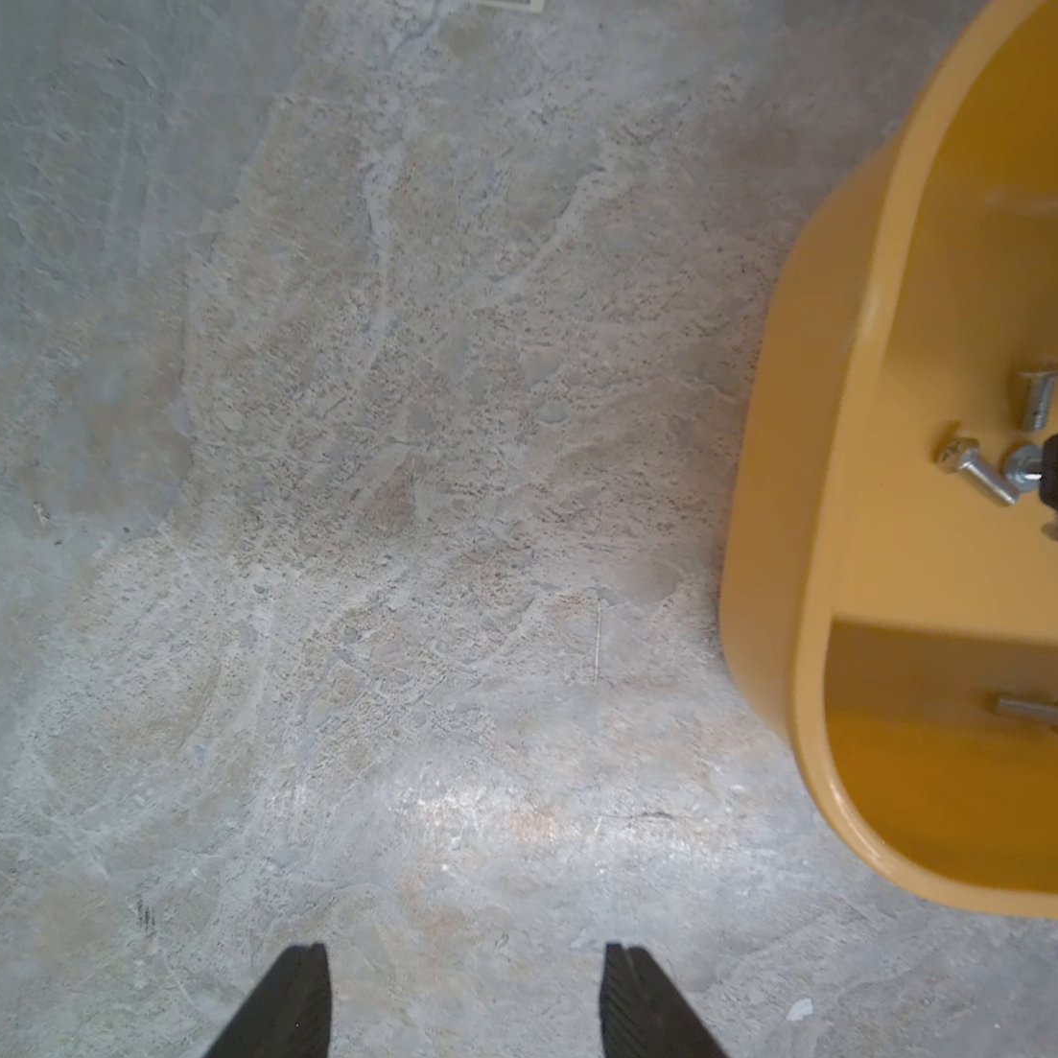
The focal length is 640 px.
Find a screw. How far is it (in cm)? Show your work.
Position in the image: (957, 458)
Opposite edges: (944, 446), (1014, 488)
Span in the image = sqrt((1014 - 944)**2 + (488 - 446)**2) = 82 px
True span ~ 2.3 cm
Depth = focal length * true span / span in the image = 640 * 2.3 / 82 = 18.0 cm
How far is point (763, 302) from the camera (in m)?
0.167
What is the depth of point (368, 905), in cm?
19.4
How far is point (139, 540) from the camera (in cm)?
17.2
